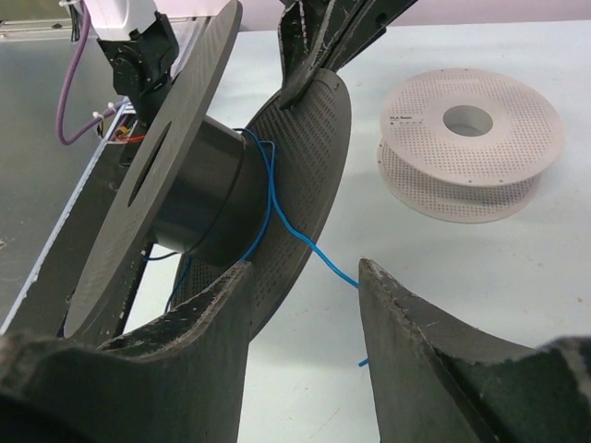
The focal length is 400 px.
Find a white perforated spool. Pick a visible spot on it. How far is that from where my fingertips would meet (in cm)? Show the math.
Where the fingertips would meet: pixel (305, 269), depth ≈ 14.9 cm
White perforated spool: pixel (446, 99), depth ≈ 47.5 cm
Forward = object depth - fingertip depth = 47.5 - 14.9 = 32.6 cm
Right of the fingertips ≈ 16.8 cm
Down from the fingertips ≈ -16.6 cm
Straight-line distance = sqrt(forward^2 + right^2 + down^2) = sqrt(32.6^2 + 16.8^2 + (-16.6)^2) = 40.3 cm
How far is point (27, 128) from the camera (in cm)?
61.7
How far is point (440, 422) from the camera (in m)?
0.06
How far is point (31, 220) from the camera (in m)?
0.50
